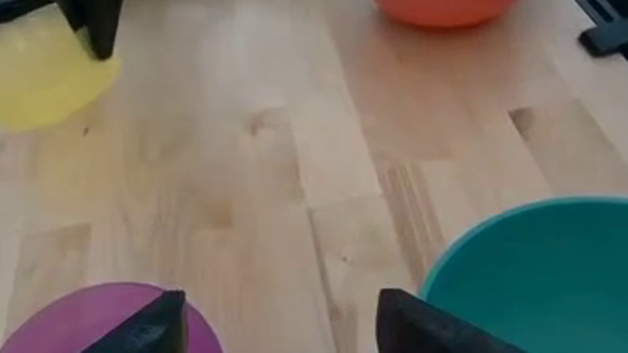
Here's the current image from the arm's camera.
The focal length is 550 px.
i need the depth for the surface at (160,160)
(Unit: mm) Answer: 378 millimetres
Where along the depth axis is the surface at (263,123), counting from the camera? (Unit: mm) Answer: 396 millimetres
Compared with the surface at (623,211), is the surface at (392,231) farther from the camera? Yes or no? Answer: yes
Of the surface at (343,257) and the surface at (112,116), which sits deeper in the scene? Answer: the surface at (112,116)
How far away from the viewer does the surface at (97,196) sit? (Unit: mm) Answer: 360 millimetres
